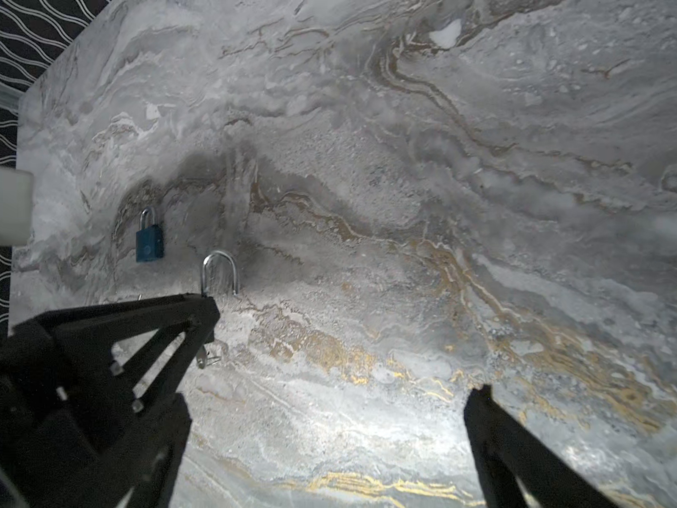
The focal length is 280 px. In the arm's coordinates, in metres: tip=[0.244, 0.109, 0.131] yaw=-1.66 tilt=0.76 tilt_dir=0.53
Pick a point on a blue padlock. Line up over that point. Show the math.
Blue padlock: at (148, 237)
Spot straight below the gripper: (407, 343)
Error right in the image ~ -0.290 m
Error up in the image ~ 0.091 m
Image right, in the arm's axes = (cos(yaw), sin(yaw)) = (cos(-1.66), sin(-1.66)) = (-0.089, -0.996)
Image up, in the arm's axes = (-sin(yaw), cos(yaw)) = (0.996, -0.089)
Move = error right * image right + error up * image up = -0.290 * (-0.089, -0.996) + 0.091 * (0.996, -0.089) = (0.116, 0.281) m
Goal = tip + move = (0.244, 0.109) + (0.116, 0.281) = (0.360, 0.390) m
Distance to move = sqrt(0.116**2 + 0.281**2) = 0.304 m
Lined up to begin with (within 0.02 m)? 0.304 >= 0.02, so no
